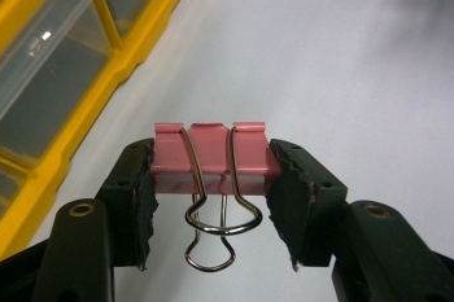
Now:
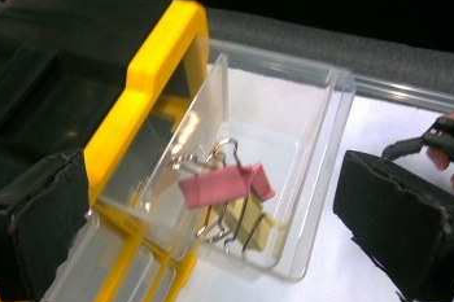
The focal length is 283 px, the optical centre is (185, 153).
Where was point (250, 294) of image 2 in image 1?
[225, 97]
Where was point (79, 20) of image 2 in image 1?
out of view
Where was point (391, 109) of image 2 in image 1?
out of view
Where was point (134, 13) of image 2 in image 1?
out of view
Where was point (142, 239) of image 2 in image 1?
out of view
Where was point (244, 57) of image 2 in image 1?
out of view
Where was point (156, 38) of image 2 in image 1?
out of view
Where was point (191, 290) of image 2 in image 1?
[136, 91]
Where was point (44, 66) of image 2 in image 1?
out of view
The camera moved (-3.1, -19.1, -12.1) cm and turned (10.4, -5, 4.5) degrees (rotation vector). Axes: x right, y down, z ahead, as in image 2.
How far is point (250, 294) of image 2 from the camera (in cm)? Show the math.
Same point in image 1: (225, 97)
Lens distortion: small
Without the rotation = (225, 97) rotated by (-10.4, 5, -4.5) degrees = (247, 145)
Disparity in y = 145 − 294 = -149 px
Pixels from centre = 145 − 153 = -8 px
Depth = (focal length × move down − pixels from centre × move ahead) ÷ disparity = (283 × (-19.1) − (-8) × (-12.1)) ÷ (-149) = (-5405.3 − 96.8) ÷ (-149) = -5502.1 ÷ (-149) = 36.9 cm
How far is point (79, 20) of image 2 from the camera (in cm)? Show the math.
Same point in image 1: out of view, so can't triangulate
Estimated depth ≈ 17.8 cm
